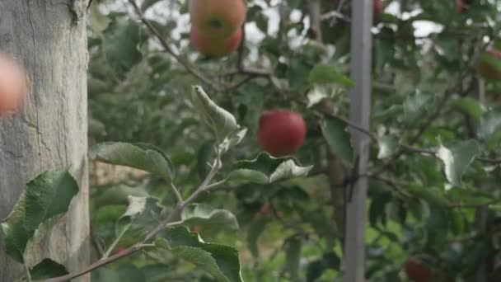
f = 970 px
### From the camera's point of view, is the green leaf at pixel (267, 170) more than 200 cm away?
No.

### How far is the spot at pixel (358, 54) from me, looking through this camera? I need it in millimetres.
Roughly 1450 mm from the viewpoint.

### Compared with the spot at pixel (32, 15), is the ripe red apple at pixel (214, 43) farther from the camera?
Yes.

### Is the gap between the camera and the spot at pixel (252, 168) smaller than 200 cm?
Yes.

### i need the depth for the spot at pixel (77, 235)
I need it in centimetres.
Its depth is about 94.5 cm.

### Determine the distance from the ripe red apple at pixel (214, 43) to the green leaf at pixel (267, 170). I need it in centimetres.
44.1 cm

